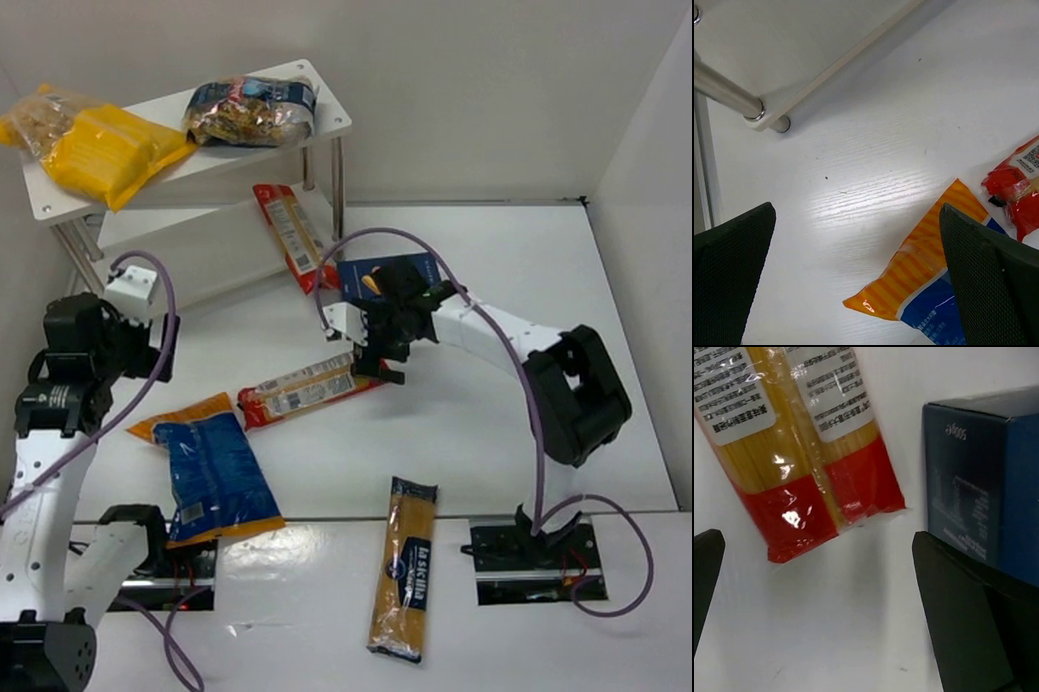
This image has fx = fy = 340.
How much do the fingers need to go left or right to get in line with the dark blue box at (1026, 489) in mm?
Answer:
Right 85 millimeters.
how far forward must the claw go to be level with the dark blue box at (1026, 489)
In mm, please.
Answer:
6 millimeters.
